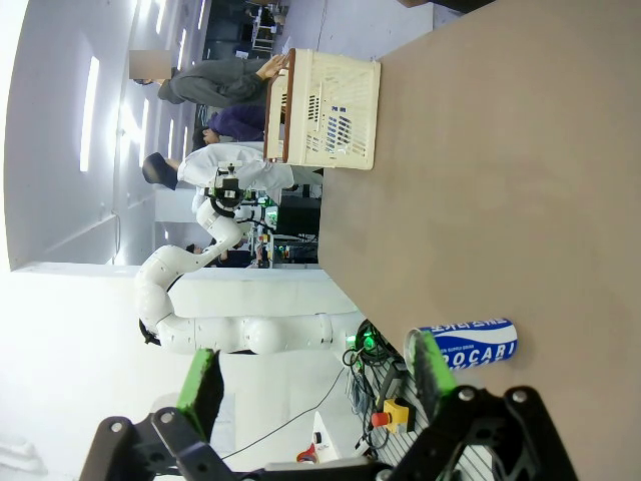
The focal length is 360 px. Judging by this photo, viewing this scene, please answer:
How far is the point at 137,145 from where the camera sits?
4.33m

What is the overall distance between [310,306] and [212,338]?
116.2 centimetres

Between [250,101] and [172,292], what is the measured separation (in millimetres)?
1139

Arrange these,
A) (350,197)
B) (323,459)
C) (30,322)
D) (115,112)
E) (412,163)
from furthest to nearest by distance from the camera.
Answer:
(115,112) → (30,322) → (323,459) → (350,197) → (412,163)

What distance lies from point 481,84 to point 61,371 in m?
2.51

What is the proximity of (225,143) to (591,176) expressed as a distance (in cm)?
194.5

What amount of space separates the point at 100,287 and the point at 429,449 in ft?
6.93

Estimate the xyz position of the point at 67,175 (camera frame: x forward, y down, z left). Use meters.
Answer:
(2.427, -0.593, 2.092)

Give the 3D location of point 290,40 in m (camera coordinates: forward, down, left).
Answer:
(5.803, -3.765, 0.541)

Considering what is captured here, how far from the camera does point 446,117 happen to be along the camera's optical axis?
52.0 cm

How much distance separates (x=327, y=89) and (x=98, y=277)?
5.595ft

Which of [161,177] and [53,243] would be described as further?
[53,243]

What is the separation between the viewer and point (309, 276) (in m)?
2.19

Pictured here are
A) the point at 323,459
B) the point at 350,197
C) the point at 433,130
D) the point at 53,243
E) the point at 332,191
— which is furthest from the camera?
the point at 53,243

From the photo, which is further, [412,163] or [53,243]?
[53,243]

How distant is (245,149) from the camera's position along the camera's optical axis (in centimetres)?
193.2

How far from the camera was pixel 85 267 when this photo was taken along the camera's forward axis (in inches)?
76.24

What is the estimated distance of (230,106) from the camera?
1.80m

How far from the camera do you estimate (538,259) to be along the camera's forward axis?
1.152 feet

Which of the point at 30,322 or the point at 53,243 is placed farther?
the point at 53,243

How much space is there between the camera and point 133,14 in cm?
321.7

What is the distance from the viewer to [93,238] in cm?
310.8

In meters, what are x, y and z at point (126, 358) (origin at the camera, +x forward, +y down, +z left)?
(1.867, 0.660, 1.157)
